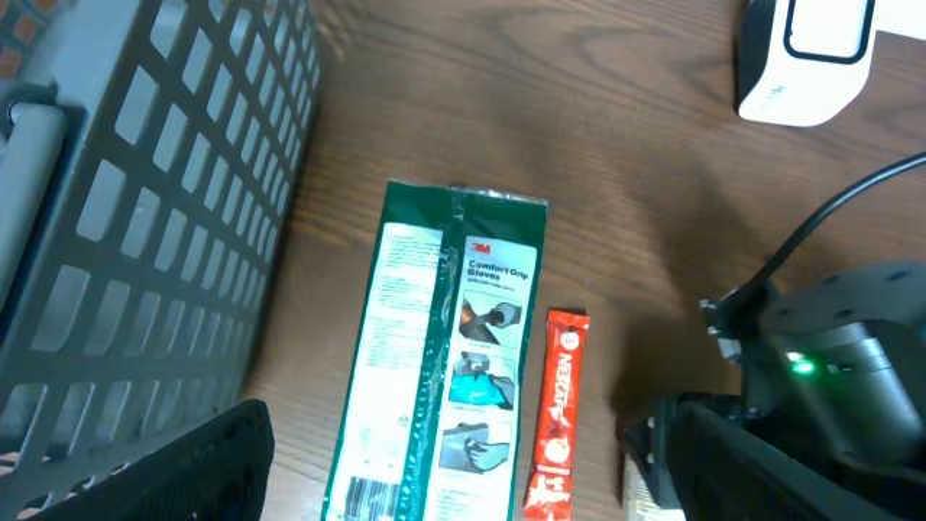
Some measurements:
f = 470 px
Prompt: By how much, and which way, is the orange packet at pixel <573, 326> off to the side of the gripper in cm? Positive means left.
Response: -8.7

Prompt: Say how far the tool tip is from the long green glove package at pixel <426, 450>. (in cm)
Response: 27.0

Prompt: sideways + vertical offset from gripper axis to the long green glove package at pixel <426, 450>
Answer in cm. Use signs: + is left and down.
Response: 2.9, 20.3

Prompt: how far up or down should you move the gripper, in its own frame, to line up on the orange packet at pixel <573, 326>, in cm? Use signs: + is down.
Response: 14.2

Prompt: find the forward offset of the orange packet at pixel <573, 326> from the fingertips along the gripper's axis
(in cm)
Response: 24.7

